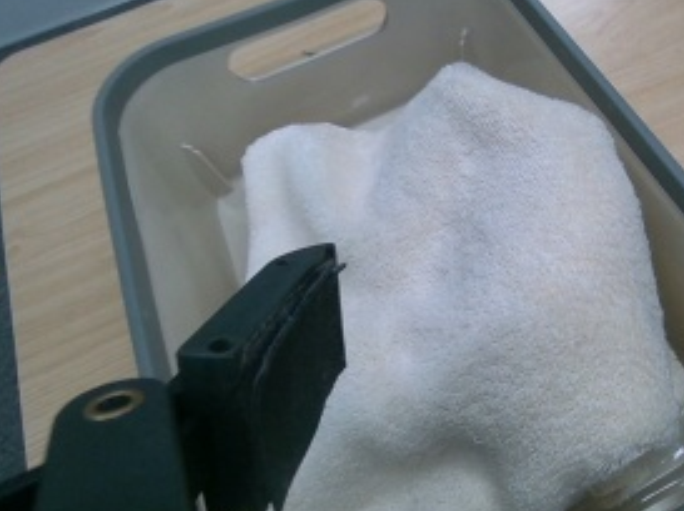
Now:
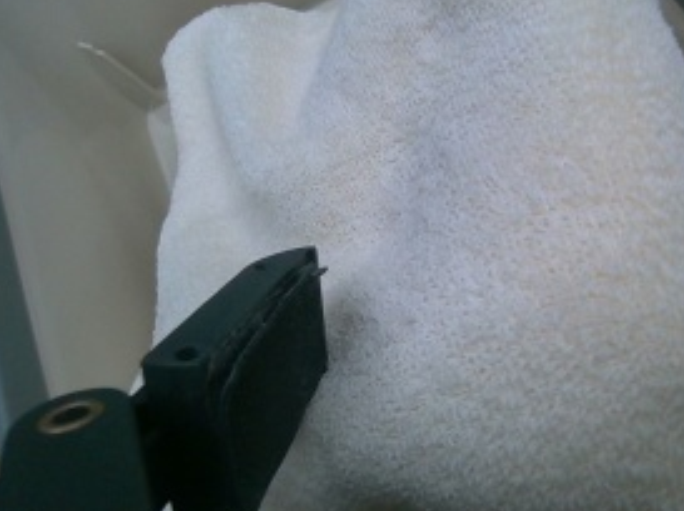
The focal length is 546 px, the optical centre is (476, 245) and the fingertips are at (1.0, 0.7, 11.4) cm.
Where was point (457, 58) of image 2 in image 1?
[488, 175]
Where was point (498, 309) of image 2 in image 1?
[521, 315]
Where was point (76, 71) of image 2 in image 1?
[177, 165]
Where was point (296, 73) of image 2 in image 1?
[357, 176]
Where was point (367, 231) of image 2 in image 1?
[422, 283]
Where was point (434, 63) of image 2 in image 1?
[472, 177]
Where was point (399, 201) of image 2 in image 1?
[447, 263]
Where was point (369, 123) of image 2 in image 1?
[425, 213]
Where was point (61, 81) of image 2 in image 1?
[168, 171]
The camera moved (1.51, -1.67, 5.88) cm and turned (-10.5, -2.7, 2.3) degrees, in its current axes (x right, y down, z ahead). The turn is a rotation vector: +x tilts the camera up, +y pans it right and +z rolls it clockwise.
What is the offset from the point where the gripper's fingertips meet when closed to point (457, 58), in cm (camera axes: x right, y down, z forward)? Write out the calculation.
Same point in image 1: (488, 175)
Lens distortion: small
With the camera's turn undone = (488, 175) rotated by (10.5, 2.7, -2.3) degrees = (510, 68)
Disparity in x = 510 - 457 = 53 px
Pixels from centre = 510 - 476 = 34 px
Depth = (focal length * move right - pixels from centre * move ahead) / disparity = (546 * 1.51 - 34 * 5.88) / 53 = (824.46 - 199.92) / 53 = 624.54 / 53 = 11.8 cm
Right of the camera = (x - centre x) * depth / focal length = (457 - 476) * 11.8 / 546 = -0.4 cm
Down from the camera = (y - centre y) * depth / focal length = (58 - 245) * 11.8 / 546 = -4.0 cm
Offset = (right, down, depth) - fingertips = (-0.4, -4.0, 11.8) - (1.0, 0.7, 11.4) = (-1.4, -4.7, 0.4) cm
Would closing now pinch that exact spot? no
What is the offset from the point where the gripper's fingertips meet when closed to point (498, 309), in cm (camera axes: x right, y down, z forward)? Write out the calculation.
Same point in image 1: (521, 315)
Lens distortion: small
With the camera's turn undone = (521, 315) rotated by (10.5, 2.7, -2.3) degrees = (547, 212)
Disparity in y = 212 - 309 = -97 px
Pixels from centre = 212 - 245 = -33 px
Depth = (focal length * move down - pixels from centre * move ahead) / disparity = (546 * (-1.67) - (-33) * 5.88) / (-97) = (-911.82 - (-194.04)) / (-97) = -717.78 / (-97) = 7.4 cm
Right of the camera = (x - centre x) * depth / focal length = (498 - 476) * 7.4 / 546 = 0.3 cm
Down from the camera = (y - centre y) * depth / focal length = (309 - 245) * 7.4 / 546 = 0.9 cm
Offset = (right, down, depth) - fingertips = (0.3, 0.9, 7.4) - (1.0, 0.7, 11.4) = (-0.7, 0.2, -4.0) cm
Would closing now pinch that exact spot? maybe
